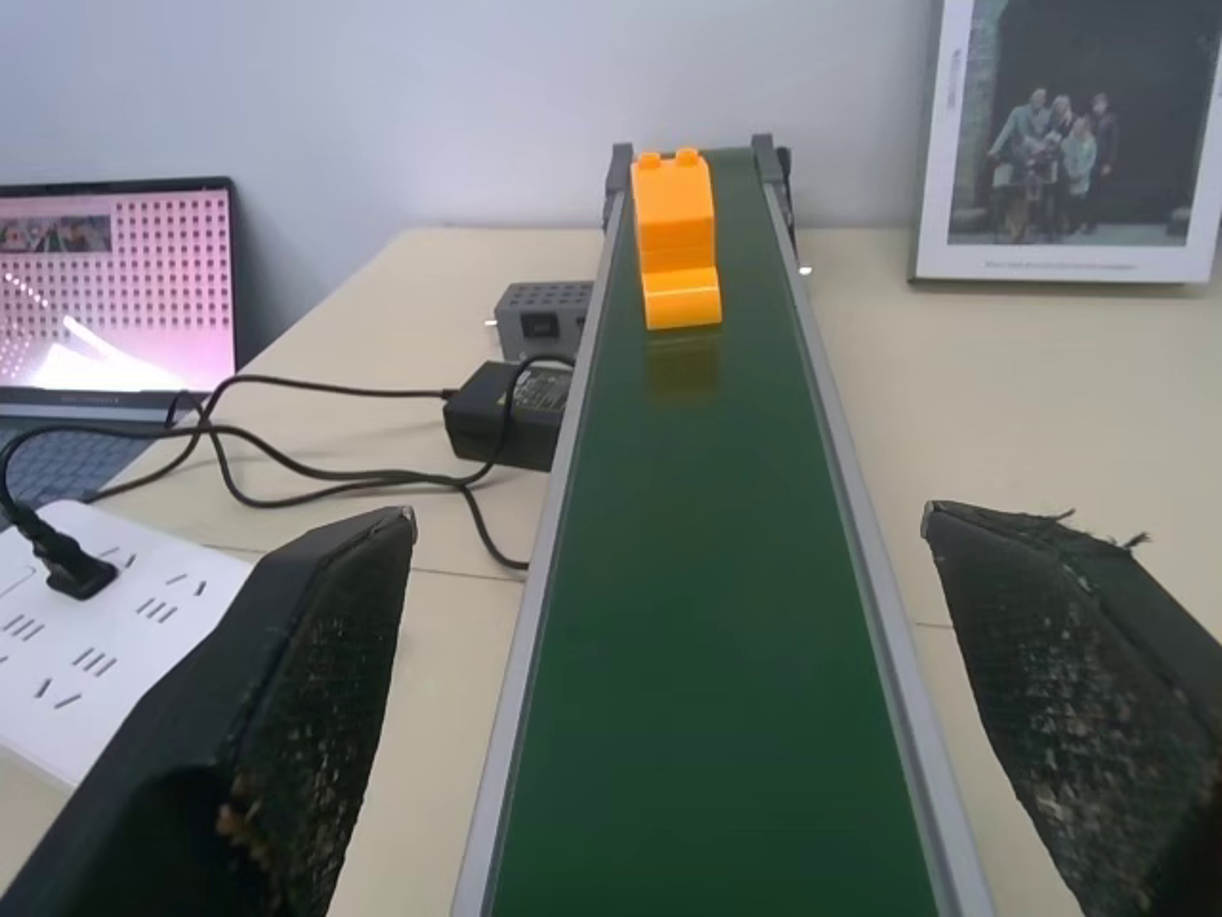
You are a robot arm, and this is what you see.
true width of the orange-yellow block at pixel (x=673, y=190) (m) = 0.033
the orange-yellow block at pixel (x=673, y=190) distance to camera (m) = 0.333
